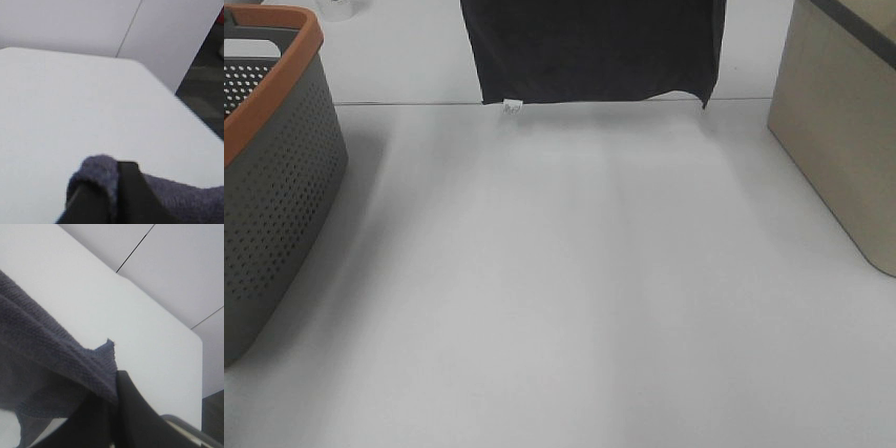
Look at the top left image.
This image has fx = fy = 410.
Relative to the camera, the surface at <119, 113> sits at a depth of 35.2in.
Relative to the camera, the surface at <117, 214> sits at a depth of 4.0in.
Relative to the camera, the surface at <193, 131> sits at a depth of 37.5in.
